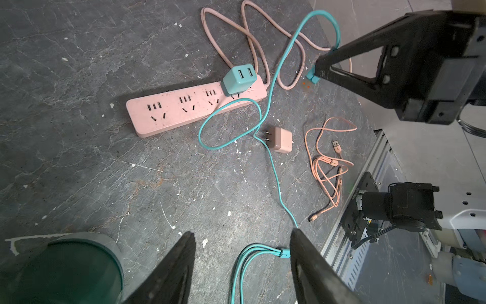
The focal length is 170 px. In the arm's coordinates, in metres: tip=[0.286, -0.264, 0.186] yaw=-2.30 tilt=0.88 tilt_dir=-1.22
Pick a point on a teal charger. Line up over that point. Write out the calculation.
Teal charger: at (240, 77)
Spot straight below the gripper: (182, 215)
Error right in the picture ≈ 0.050 m
Error up in the picture ≈ 0.176 m
Picture right, in the arm's axes = (cos(yaw), sin(yaw)) = (cos(-2.30), sin(-2.30)) = (-0.666, -0.746)
Picture up, in the arm's axes = (-sin(yaw), cos(yaw)) = (0.746, -0.666)
Move = error right · picture right + error up · picture up = 0.050 · (-0.666, -0.746) + 0.176 · (0.746, -0.666) = (0.098, -0.155) m
New position = tip + move = (0.286, -0.264) + (0.098, -0.155) = (0.384, -0.419) m
Distance to move = √(0.098² + (-0.155)²) = 0.183 m
Lined up to begin with (within 0.02 m)? 0.183 ≥ 0.02, so no
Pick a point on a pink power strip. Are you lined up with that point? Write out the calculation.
Pink power strip: at (161, 112)
Spot straight below the gripper: (182, 215)
Error right in the picture ≈ -0.044 m
Error up in the picture ≈ 0.123 m
Picture right, in the arm's axes = (cos(yaw), sin(yaw)) = (cos(-2.30), sin(-2.30)) = (-0.666, -0.746)
Picture up, in the arm's axes = (-sin(yaw), cos(yaw)) = (0.746, -0.666)
Move = error right · picture right + error up · picture up = -0.044 · (-0.666, -0.746) + 0.123 · (0.746, -0.666) = (0.121, -0.049) m
New position = tip + move = (0.286, -0.264) + (0.121, -0.049) = (0.407, -0.313) m
Distance to move = √(0.121² + (-0.049)²) = 0.131 m
Lined up (within 0.02 m)? 0.131 ≥ 0.02, so no
